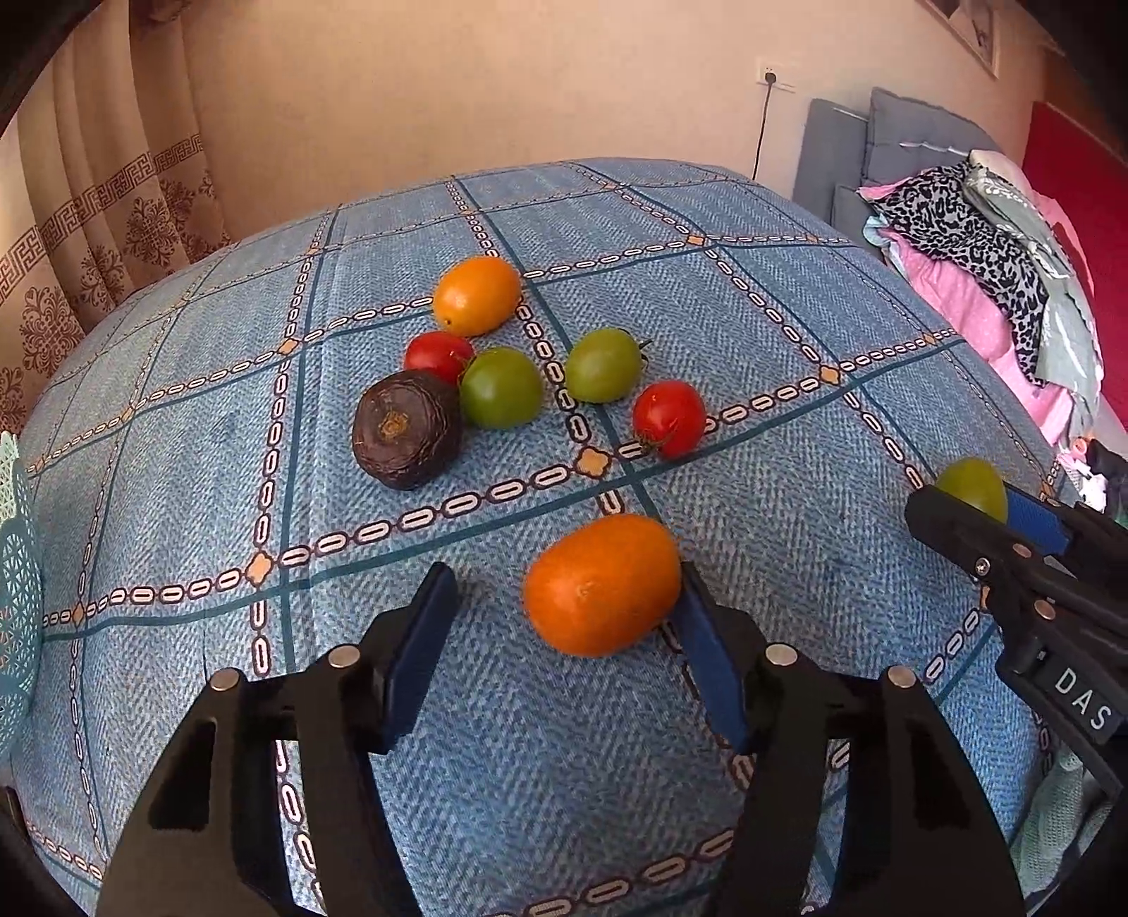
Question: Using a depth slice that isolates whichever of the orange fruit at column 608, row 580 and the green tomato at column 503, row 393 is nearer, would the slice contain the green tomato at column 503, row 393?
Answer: No.

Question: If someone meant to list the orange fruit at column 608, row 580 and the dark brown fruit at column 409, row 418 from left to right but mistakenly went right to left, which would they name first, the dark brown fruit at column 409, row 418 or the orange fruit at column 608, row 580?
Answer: The orange fruit.

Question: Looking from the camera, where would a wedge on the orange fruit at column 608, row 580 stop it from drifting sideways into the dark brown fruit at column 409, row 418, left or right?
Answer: Left.

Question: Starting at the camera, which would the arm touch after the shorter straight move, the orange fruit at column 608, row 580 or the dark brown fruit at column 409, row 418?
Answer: The orange fruit.

